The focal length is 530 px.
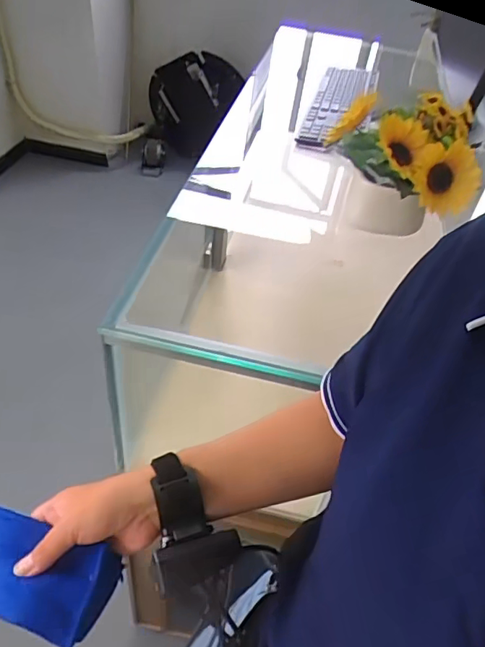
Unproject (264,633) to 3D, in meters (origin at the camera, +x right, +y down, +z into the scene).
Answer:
(0.018, 0.262, 0.441)

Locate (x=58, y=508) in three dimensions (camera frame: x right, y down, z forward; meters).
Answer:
(-0.149, 0.150, 0.424)

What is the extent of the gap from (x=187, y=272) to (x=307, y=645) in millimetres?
1526

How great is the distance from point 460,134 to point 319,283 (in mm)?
633

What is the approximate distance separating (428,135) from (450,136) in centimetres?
2.7

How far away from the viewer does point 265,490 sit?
1.416 feet

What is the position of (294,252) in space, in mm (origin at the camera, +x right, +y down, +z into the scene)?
(128, -174, 1289)

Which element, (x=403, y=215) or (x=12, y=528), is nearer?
(x=12, y=528)

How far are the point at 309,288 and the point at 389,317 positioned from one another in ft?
3.20

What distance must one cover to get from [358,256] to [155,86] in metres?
1.86

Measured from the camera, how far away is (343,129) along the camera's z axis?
0.69 meters

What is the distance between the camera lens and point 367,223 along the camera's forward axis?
766mm

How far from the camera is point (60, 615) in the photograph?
0.39 meters

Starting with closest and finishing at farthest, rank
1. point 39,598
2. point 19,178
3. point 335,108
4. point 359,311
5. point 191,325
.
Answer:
point 39,598, point 335,108, point 191,325, point 359,311, point 19,178

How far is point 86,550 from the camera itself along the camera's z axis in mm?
405

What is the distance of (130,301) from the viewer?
2.079ft

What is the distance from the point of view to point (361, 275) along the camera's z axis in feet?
4.25

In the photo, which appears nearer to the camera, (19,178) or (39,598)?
(39,598)

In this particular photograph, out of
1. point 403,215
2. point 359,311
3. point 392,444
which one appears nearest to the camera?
point 392,444

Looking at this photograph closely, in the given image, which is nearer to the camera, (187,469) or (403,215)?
(187,469)

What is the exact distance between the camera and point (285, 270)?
1.25 metres

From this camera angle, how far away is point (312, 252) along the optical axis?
50.24 inches

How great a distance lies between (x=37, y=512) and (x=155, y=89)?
262.3cm
